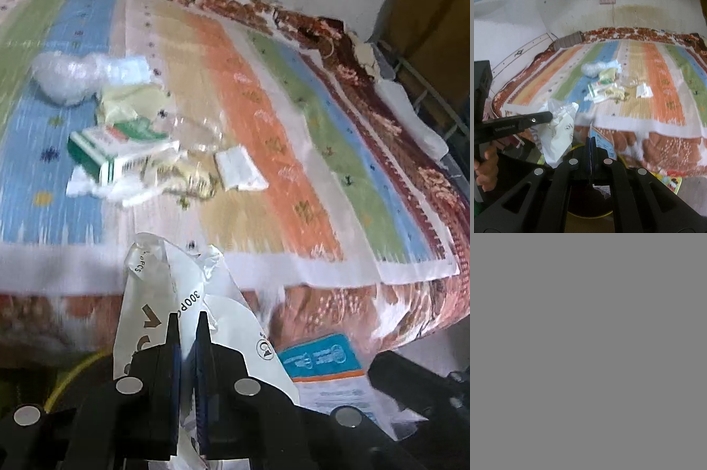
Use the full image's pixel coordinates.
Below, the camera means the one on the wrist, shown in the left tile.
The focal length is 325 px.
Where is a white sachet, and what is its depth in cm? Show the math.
Pixel: (240, 169)
Edges: (221, 179), (255, 165)
Size in pixels = sqrt((255 - 221)^2 + (179 - 165)^2) = 37 px
Actual size: about 4.7 cm
Depth = focal length * actual size / size in pixels = 325 * 4.7 / 37 = 41.3 cm
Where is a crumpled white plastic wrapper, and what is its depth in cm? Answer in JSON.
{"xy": [153, 298], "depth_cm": 14.6}
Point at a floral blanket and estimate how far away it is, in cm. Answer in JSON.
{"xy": [394, 314], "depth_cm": 43.3}
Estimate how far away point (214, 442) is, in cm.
6.5
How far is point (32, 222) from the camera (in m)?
0.273
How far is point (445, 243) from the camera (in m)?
0.558
